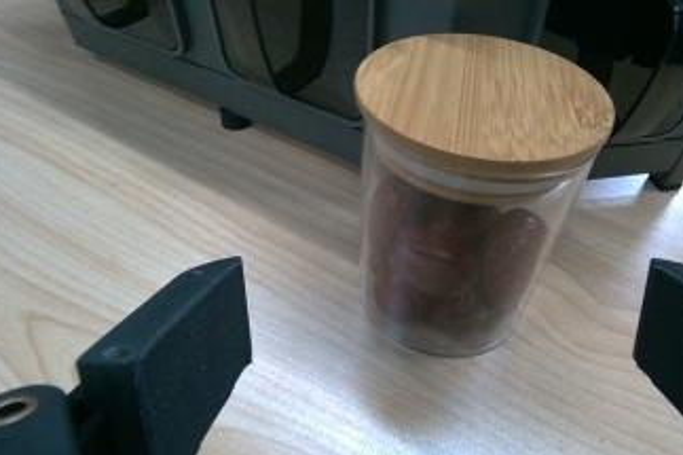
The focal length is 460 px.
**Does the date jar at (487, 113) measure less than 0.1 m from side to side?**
yes

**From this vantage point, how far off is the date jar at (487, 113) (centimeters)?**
It's about 10.2 cm away.

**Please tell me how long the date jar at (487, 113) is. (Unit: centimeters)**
My estimate is 9.2 cm.

